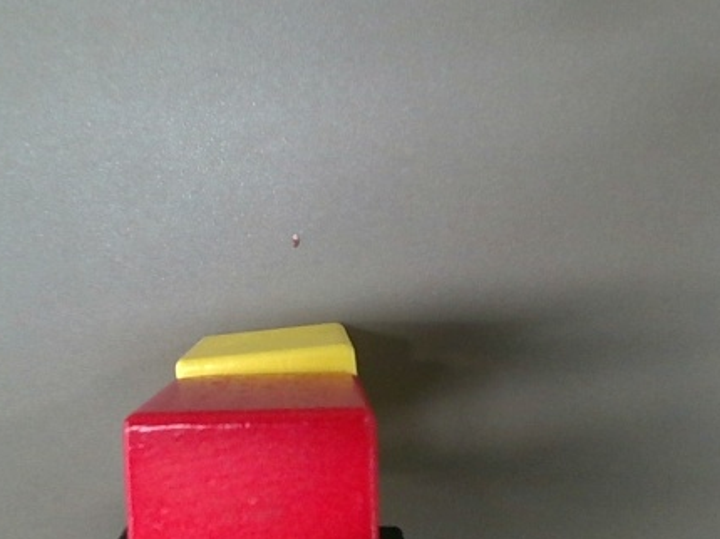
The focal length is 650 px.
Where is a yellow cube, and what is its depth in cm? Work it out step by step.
Location: (307, 349)
Edge pixels: (186, 353), (351, 348)
Apparent size = √((351 − 186)² + (353 − 348)²) = 165 px
Actual size ≈ 5.0 cm
Depth = focal length × actual size / apparent size = 650 × 5.0 / 165 = 19.7 cm
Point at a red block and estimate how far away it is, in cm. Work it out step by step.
Location: (252, 467)
Edge pixels: (127, 517), (375, 508)
Apparent size = √((375 − 127)² + (517 − 508)²) = 248 px
Actual size ≈ 4.9 cm
Depth = focal length × actual size / apparent size = 650 × 4.9 / 248 = 12.8 cm
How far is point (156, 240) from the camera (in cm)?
21.7
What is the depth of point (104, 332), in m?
0.22
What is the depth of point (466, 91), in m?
0.21
